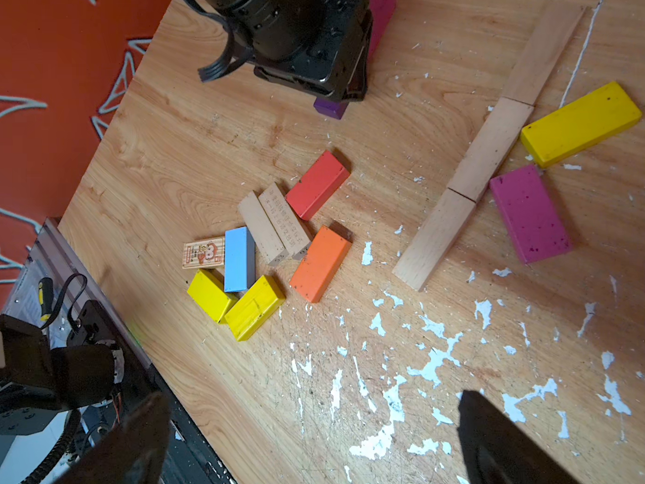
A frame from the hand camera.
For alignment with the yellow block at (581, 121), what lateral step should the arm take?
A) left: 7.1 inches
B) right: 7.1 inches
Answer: B
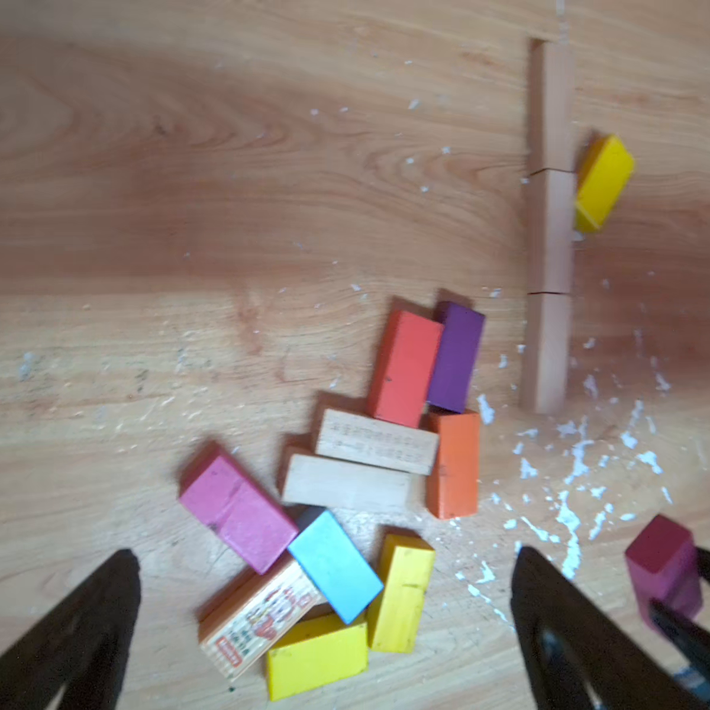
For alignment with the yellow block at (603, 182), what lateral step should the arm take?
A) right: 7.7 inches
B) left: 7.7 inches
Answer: A
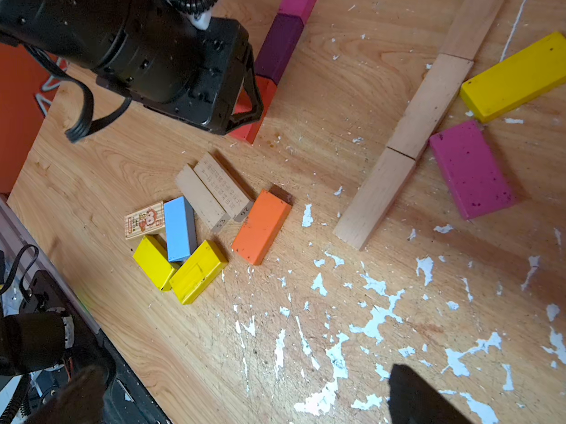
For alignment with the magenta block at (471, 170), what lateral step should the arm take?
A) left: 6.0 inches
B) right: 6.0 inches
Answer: B
